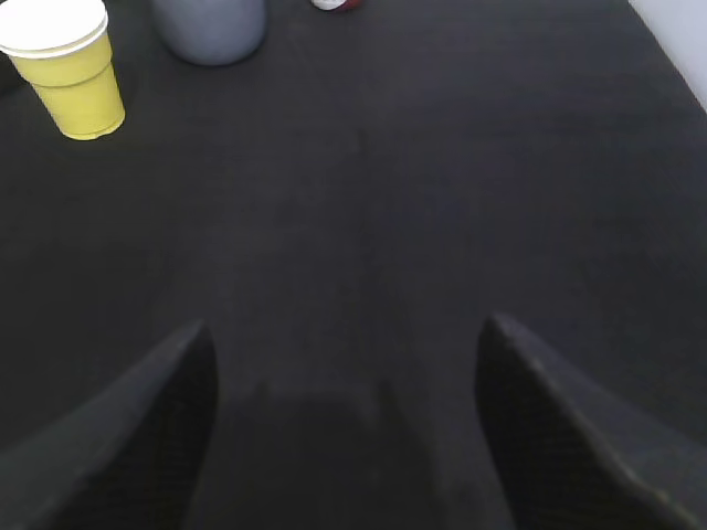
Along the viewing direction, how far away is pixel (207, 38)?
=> 40.8 cm
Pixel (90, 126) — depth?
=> 37.3 cm
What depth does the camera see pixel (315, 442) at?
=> 25.8 cm
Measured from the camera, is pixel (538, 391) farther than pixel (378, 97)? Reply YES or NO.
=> NO
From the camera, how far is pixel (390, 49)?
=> 43.9 cm
